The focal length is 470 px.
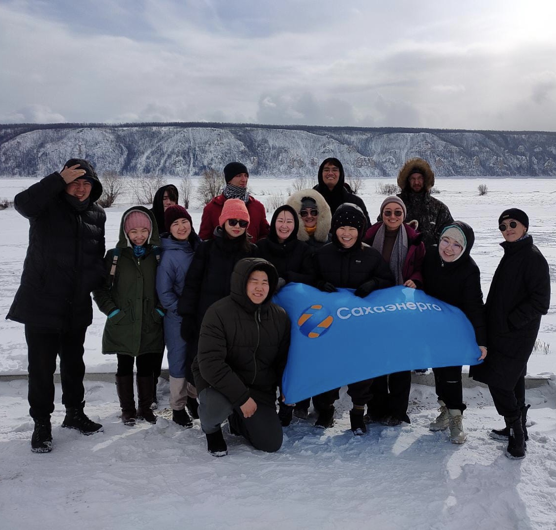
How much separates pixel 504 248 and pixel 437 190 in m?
32.7

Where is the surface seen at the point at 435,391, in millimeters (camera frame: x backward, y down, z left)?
(-4328, 1177, -1462)

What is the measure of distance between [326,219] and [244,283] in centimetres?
126

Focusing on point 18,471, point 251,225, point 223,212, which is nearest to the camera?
point 18,471

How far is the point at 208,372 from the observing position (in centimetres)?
301

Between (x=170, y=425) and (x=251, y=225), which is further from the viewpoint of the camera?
(x=251, y=225)

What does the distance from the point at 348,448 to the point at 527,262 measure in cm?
173

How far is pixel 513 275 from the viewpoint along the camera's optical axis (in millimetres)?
3100

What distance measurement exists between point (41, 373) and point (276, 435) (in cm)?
169

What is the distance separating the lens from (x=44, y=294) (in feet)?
10.5

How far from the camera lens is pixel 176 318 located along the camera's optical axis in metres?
3.64

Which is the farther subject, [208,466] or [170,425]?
[170,425]

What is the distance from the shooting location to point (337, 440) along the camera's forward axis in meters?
3.34

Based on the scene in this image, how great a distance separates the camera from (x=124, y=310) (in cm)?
357

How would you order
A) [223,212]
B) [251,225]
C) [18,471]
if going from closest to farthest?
[18,471] → [223,212] → [251,225]

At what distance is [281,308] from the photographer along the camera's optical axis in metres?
3.29

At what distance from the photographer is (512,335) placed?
312 cm

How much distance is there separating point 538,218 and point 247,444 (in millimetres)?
16627

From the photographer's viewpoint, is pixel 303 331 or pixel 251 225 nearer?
pixel 303 331

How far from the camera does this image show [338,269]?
352 cm

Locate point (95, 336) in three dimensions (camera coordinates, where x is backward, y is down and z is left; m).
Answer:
(-5.65, 0.86, 2.22)

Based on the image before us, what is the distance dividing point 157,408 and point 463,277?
2.82m

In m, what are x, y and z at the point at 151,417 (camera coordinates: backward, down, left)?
(-3.75, 1.22, 1.02)
